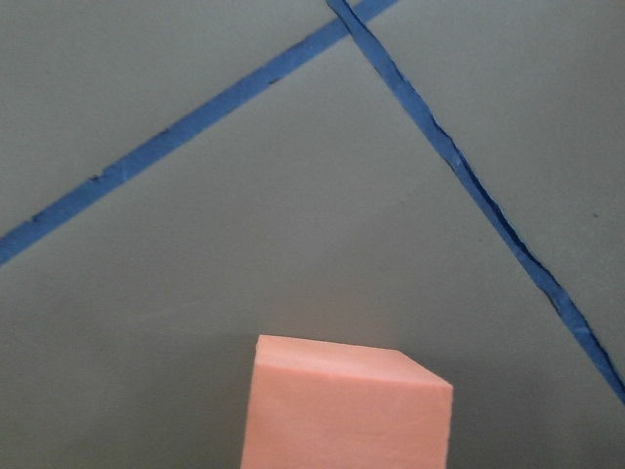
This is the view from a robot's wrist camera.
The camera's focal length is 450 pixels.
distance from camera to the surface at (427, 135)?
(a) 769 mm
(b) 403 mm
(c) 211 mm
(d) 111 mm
c
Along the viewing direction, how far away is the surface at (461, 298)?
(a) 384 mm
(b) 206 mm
b
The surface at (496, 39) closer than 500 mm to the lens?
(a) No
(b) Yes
b
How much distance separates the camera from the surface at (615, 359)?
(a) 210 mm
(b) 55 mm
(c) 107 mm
a
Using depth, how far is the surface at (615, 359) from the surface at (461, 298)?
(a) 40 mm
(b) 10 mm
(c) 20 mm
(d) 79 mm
d
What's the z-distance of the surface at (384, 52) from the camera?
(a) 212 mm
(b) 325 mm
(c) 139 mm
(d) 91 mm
a
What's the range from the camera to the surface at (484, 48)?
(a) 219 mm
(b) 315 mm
a
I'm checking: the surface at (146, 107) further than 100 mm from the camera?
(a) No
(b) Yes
b
